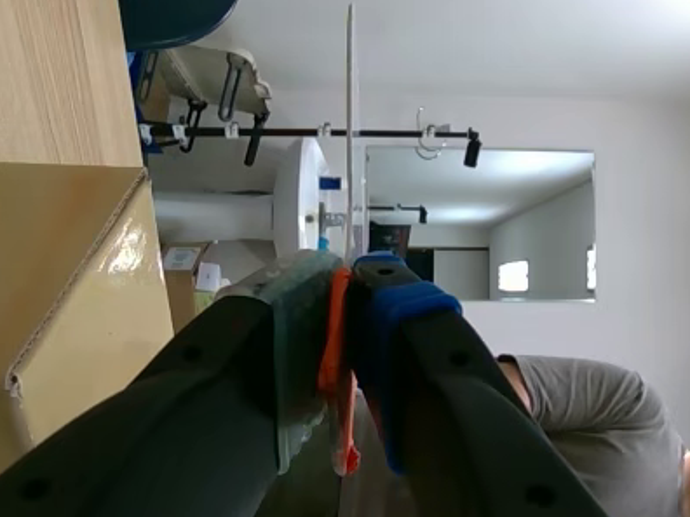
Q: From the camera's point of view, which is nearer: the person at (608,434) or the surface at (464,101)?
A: The person at (608,434).
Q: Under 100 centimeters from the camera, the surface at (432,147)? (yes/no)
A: No.
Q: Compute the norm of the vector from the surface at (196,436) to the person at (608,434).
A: 96 centimeters.
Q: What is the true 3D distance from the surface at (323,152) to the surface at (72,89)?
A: 210 centimeters.
